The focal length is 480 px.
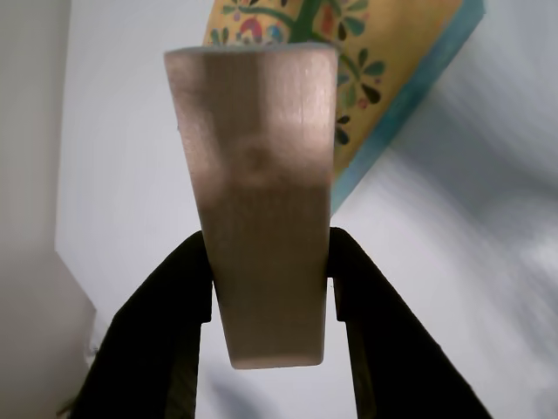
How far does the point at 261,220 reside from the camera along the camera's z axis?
10.0 cm

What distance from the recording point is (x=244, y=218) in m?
0.099

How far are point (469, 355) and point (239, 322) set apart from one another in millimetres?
165

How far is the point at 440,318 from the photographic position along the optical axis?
242 mm

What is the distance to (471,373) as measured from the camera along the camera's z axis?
0.233 metres

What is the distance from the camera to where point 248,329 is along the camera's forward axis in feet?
0.386

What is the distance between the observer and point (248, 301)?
0.112 metres

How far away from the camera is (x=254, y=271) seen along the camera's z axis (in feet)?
0.352

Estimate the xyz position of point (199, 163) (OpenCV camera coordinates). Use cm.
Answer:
(-2.2, -0.8, 9.1)

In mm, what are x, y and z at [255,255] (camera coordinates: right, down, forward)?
(-13, 11, 105)

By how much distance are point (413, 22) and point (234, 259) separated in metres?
0.127

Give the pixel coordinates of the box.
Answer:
(384, 78)

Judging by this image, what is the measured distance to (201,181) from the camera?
0.093 m
